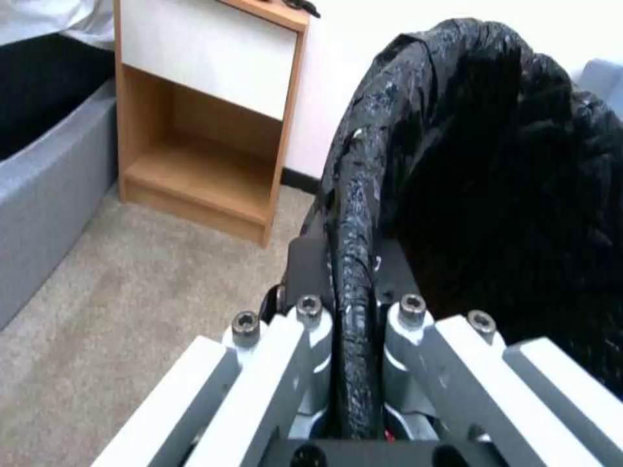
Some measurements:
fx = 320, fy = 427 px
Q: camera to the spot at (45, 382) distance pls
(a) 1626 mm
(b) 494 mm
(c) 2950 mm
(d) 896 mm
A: (b)
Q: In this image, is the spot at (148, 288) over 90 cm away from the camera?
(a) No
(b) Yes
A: (a)
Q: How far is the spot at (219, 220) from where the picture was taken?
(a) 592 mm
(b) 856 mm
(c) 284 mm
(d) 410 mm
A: (b)
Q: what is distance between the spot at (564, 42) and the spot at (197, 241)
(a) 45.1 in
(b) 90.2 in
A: (a)
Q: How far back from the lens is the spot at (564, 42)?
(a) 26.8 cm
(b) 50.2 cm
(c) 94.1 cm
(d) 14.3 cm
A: (c)
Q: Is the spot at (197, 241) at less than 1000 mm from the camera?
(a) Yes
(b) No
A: (a)
